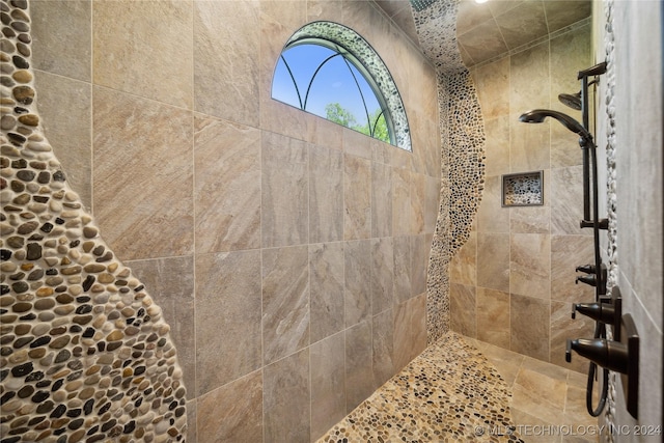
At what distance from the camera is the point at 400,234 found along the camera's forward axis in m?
2.23

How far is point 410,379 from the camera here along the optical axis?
6.93ft

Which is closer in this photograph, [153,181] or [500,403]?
[153,181]

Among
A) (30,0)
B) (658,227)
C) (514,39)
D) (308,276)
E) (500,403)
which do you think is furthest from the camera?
(514,39)

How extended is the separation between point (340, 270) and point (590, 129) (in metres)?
2.42

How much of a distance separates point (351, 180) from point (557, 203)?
1917 mm

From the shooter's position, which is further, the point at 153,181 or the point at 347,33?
the point at 347,33

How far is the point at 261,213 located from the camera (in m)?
1.28

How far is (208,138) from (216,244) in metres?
0.45

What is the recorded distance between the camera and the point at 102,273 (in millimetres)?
851

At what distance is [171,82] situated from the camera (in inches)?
39.5

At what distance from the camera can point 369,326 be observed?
1905 mm

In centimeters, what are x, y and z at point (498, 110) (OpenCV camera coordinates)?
(168, -112, 263)

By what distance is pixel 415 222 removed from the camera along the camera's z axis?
2416mm

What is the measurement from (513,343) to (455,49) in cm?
290

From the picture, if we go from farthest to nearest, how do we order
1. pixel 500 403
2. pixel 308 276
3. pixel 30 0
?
pixel 500 403, pixel 308 276, pixel 30 0

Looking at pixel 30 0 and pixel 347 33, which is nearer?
pixel 30 0

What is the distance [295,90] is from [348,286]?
1276 mm

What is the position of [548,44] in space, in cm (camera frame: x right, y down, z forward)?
(195, -160, 234)

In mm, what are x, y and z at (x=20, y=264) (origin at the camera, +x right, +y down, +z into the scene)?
(-875, 119, 730)

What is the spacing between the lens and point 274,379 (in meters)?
1.32

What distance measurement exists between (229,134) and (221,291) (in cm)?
69

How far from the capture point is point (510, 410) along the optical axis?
5.75ft
